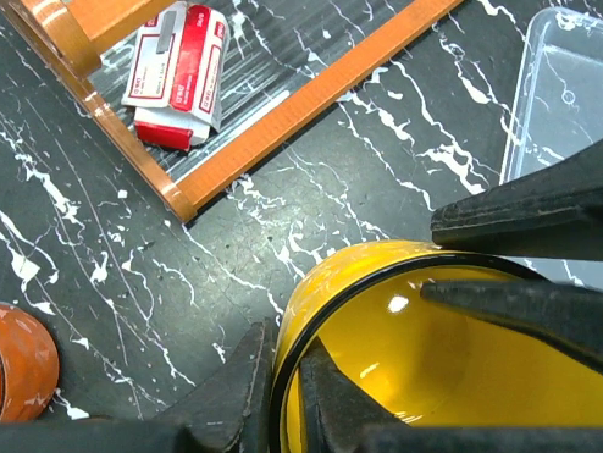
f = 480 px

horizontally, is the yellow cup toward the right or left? right
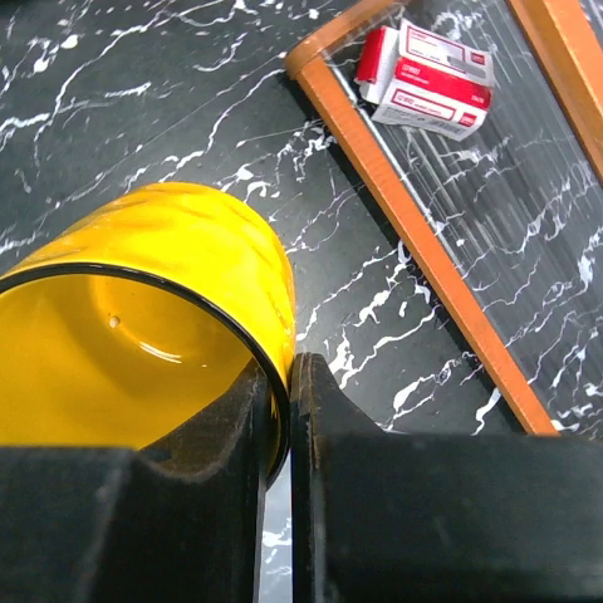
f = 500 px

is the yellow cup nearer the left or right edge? left
